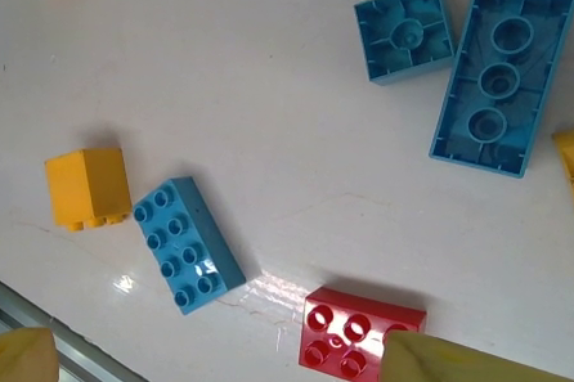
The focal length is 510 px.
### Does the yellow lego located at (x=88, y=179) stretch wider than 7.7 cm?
no

